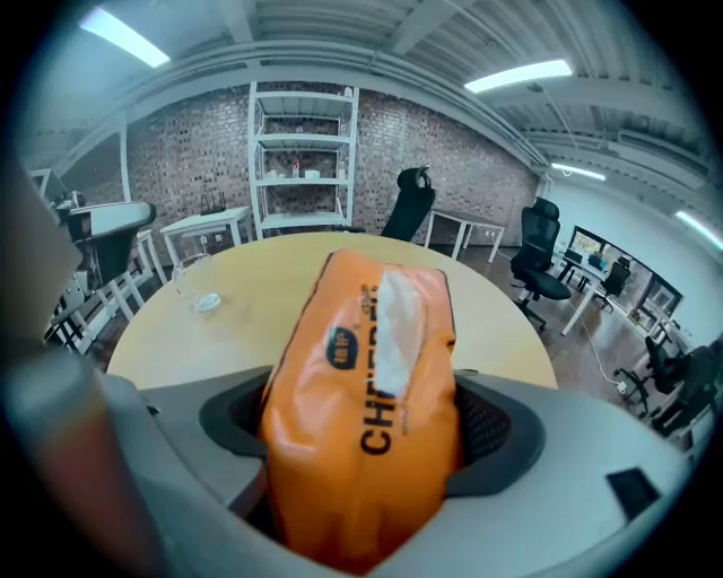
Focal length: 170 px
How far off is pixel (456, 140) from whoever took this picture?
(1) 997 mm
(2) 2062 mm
2
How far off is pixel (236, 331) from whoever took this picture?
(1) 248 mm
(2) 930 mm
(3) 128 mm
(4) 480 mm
1
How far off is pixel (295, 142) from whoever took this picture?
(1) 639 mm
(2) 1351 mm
2
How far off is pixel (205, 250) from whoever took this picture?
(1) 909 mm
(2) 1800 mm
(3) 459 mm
2
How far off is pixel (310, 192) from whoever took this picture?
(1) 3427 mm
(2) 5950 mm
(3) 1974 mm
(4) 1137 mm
3
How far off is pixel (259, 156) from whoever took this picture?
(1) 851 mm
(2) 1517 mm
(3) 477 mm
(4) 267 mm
2
